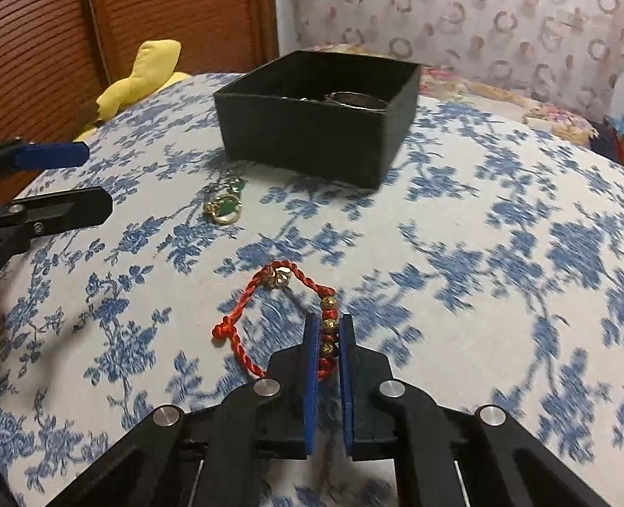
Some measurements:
Q: How far is the black box near <320, 127> from the spot at pixel <404, 55> (inches)? Round it. Leave out the unit.
A: 81
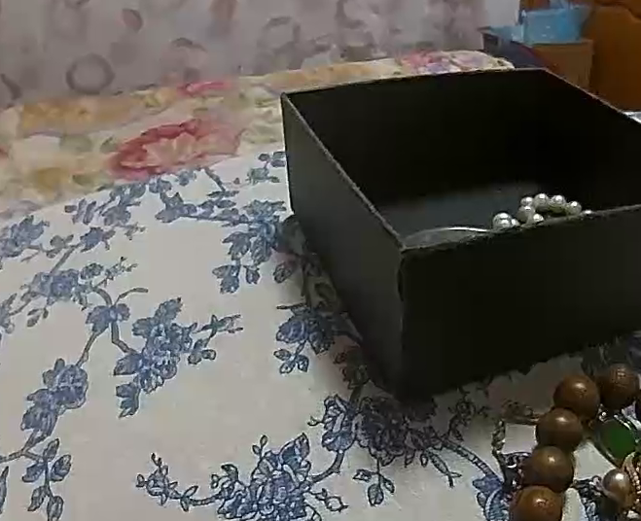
Q: How far is the spot at pixel <12, 298> from the black open box near <512, 285> (inches)? Round it. Leave out the unit.
A: 8
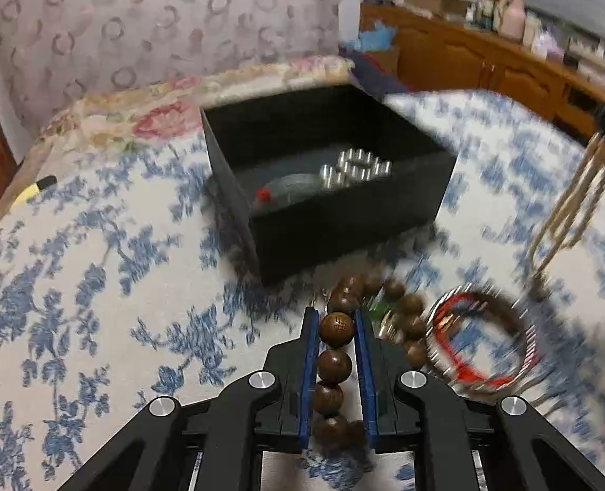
Q: How far is the spot at pixel <394, 128> from the spot at pixel <87, 87> (inches)? Round it. Leave out the unit.
A: 81
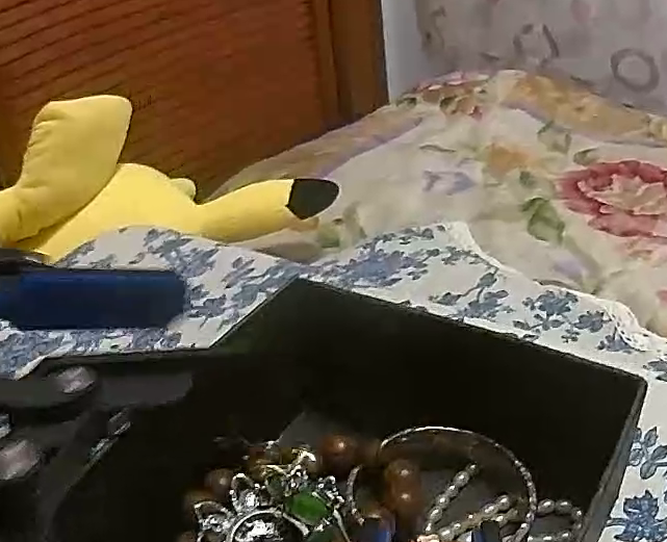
Q: How far is the black open box near <434, 349> from the spot at pixel <620, 175> (inches)? Round it. Leave out the unit.
A: 37
